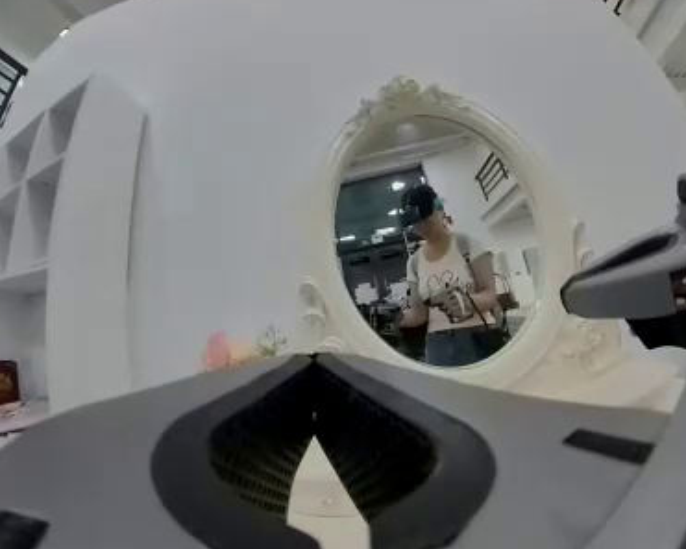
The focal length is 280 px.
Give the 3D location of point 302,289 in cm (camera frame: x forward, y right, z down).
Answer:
(58.0, -8.3, 3.2)

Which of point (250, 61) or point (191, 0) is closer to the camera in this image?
point (250, 61)

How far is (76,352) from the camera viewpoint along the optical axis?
50.0 cm

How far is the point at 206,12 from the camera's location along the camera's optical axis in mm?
809

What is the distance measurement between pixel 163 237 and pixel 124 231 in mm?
147

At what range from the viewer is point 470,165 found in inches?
24.35

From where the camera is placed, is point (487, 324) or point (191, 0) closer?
point (487, 324)

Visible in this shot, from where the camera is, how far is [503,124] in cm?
54.9

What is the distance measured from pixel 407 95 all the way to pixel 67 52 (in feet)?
8.19

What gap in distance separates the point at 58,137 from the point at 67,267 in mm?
546

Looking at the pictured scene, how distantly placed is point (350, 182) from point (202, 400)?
0.62 meters

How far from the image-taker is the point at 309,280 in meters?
0.58

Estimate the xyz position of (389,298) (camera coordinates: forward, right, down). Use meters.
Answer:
(0.602, 0.098, 0.052)

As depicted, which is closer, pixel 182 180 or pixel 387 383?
pixel 387 383

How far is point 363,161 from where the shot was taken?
0.63 m

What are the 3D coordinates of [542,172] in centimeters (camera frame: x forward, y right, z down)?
(53.5, 45.4, -20.4)

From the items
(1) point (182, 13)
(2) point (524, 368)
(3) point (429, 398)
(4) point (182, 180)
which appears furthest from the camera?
(1) point (182, 13)

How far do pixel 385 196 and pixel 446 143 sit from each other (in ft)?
0.69

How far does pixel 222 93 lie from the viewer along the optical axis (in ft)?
2.37

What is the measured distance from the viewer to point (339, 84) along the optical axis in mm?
664

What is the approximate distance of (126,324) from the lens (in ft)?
2.20

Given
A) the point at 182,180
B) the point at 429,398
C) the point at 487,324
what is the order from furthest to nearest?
the point at 182,180 > the point at 487,324 > the point at 429,398

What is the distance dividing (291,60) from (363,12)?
1.060 feet
